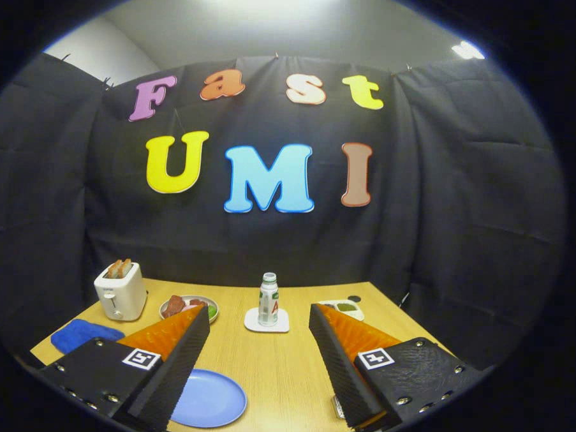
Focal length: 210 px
Prompt: how far between the square white coaster at (283, 323) and the white two-slot toaster at (121, 290)
Give it in inches.
Response: roughly 20.2 inches

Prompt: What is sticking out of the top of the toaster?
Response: Slices of bread are sticking out of the top of the toaster.

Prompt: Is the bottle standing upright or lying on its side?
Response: standing upright

Prompt: Is the distance from the camera to the white two-slot toaster at (121, 290) smaller than the distance from the camera to the spot at pixel (280, 178)? Reply YES or NO.
Response: YES

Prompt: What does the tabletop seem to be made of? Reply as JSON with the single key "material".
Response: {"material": "wood"}

Prompt: What distance is the square white coaster at (283, 323) from the camera at (inches)?
Response: The camera is 22.2 inches from the square white coaster at (283, 323).

Prompt: distance from camera to the spot at pixel (272, 124) (inches)?
Response: About 30.9 inches from the camera.

